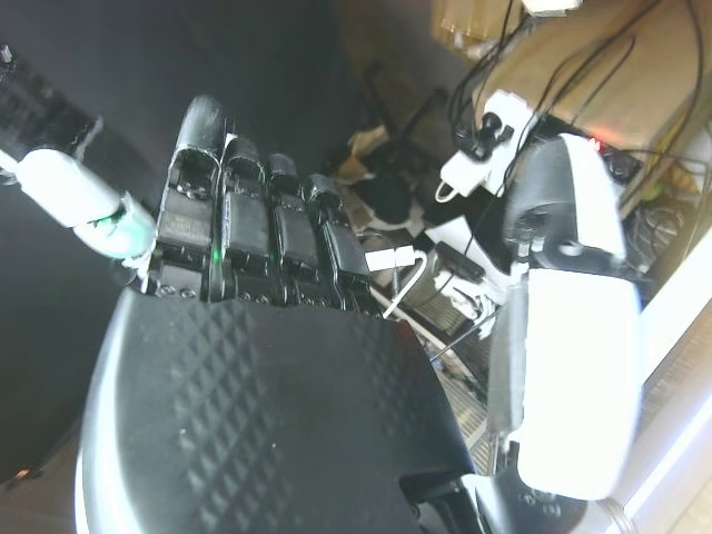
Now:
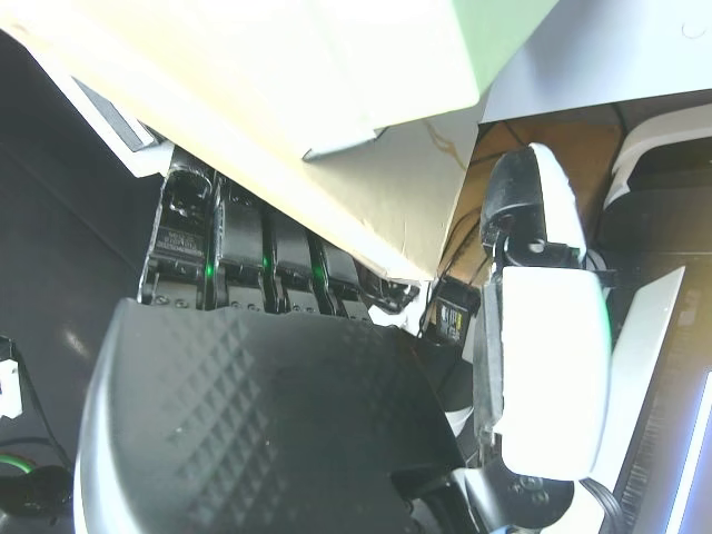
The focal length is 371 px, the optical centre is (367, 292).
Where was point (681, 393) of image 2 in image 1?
out of view
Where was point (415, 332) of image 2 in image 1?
[497, 183]
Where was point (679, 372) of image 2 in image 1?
out of view
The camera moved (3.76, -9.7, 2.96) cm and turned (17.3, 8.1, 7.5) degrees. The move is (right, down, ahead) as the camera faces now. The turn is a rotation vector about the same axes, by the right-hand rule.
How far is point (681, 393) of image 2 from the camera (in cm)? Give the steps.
Same point in image 1: out of view, so can't triangulate
Estimated depth ~ 51.2 cm
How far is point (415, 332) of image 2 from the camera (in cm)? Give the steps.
Same point in image 1: (497, 183)
Lens distortion: small
With the camera's turn undone = (497, 183) rotated by (-17.3, -8.1, -7.5) degrees = (429, 288)
Disparity in y = 288 - 332 = -44 px
Pixels from centre = 288 - 292 = -4 px
Depth = (focal length * move down - pixels from centre * move ahead) / disparity = (371 * (-9.7) - (-4) * 2.96) / (-44) = (-3598.7 - (-11.84)) / (-44) = -3586.86 / (-44) = 81.5 cm
